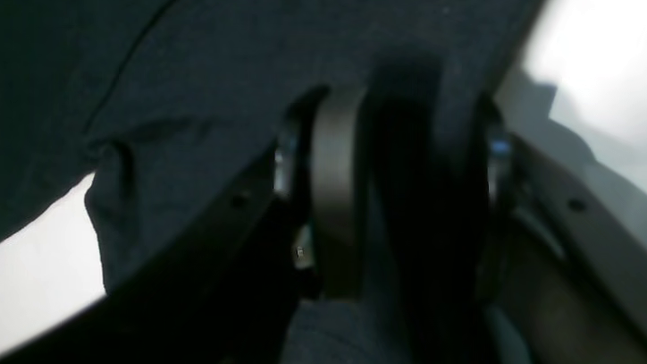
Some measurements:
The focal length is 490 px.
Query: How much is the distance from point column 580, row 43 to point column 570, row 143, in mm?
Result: 20 millimeters.
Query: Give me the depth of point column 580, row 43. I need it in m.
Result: 0.087 meters.
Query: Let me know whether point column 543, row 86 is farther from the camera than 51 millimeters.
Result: Yes.
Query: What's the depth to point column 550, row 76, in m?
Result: 0.091 meters.
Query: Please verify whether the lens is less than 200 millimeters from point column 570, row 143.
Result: Yes.
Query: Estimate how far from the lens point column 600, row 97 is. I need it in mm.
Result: 88 millimeters.
